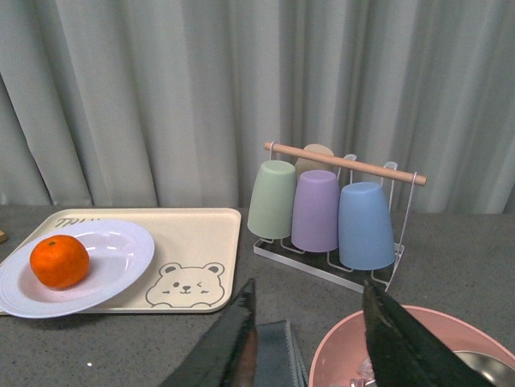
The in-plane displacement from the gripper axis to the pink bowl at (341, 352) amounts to 6.0 centimeters right and 23.1 centimeters down.
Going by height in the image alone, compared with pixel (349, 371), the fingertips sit higher.
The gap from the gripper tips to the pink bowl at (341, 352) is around 28.4 centimeters.
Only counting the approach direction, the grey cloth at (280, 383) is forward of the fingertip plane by 15.4 centimeters.
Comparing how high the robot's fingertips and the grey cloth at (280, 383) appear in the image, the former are higher.
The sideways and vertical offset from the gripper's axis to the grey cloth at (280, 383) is 0.2 centimeters left and 28.6 centimeters down.
